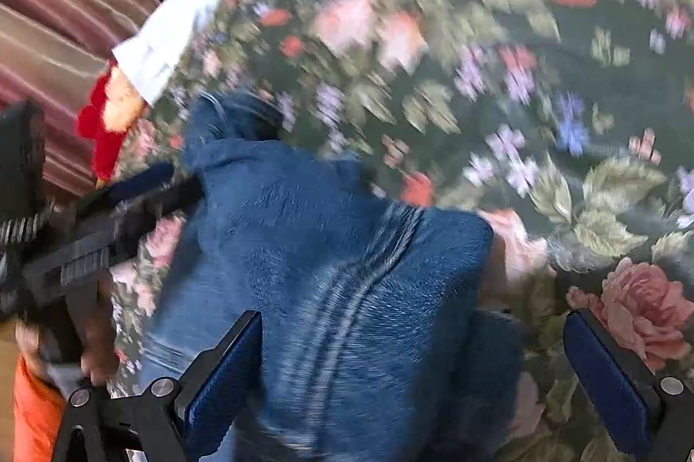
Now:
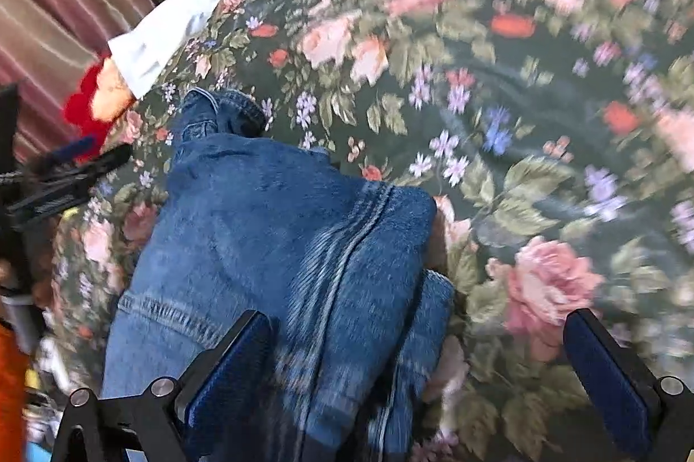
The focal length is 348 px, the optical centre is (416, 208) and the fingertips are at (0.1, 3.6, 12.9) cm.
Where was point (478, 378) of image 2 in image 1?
[555, 419]
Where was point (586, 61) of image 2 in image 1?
[660, 33]
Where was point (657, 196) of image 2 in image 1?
out of view
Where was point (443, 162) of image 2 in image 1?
[508, 166]
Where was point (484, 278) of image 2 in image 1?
[563, 308]
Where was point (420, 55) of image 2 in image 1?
[464, 32]
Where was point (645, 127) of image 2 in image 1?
out of view
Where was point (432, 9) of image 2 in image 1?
out of view
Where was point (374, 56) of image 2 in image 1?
[407, 37]
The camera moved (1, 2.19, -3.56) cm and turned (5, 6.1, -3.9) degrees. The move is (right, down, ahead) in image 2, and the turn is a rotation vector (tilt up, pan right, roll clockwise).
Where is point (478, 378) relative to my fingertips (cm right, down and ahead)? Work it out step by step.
Match in image 1: (555, 419)
Lens distortion: too large to triangulate
Depth by eye ≈ 15.3 cm
Right of the camera ≈ 3.0 cm
Down from the camera ≈ 8.2 cm
Offset = (right, down, depth) - fingertips = (3.0, 8.2, 15.3) - (0.1, 3.6, 12.9) = (2.9, 4.6, 2.4) cm
Would closing now pinch that exact spot? no
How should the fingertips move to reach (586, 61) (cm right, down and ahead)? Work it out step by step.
Match in image 1: (660, 33)
Lens distortion: too large to triangulate
Depth by eye ≈ 18.3 cm
Right of the camera ≈ 10.5 cm
Down from the camera ≈ -9.1 cm
Offset = (right, down, depth) - fingertips = (10.5, -9.1, 18.3) - (0.1, 3.6, 12.9) = (10.4, -12.7, 5.4) cm
Would closing now pinch that exact spot? no
